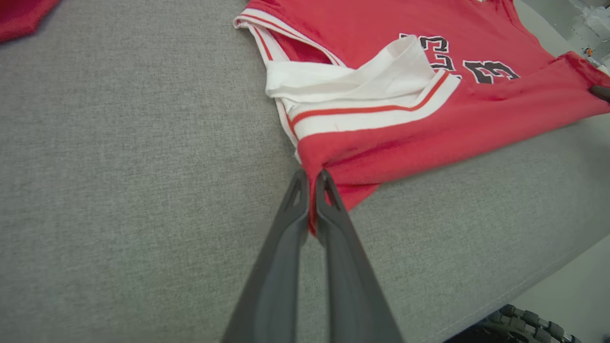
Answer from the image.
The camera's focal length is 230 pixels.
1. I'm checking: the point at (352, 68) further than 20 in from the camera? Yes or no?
no
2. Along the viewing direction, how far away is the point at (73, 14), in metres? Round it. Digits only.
0.16
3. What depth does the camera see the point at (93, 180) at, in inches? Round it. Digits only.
5
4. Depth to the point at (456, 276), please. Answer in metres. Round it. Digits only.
0.16
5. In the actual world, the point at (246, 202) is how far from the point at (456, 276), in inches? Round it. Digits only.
6
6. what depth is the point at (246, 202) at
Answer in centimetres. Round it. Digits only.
14
